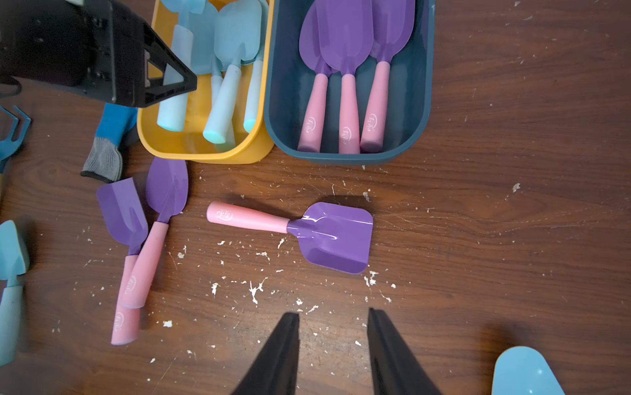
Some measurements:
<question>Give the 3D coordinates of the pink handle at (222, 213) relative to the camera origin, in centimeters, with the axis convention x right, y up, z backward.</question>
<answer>-12.9, -1.7, -27.7</answer>
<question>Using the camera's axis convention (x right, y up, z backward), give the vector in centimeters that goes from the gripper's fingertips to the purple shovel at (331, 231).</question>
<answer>0.7, 1.5, -16.8</answer>
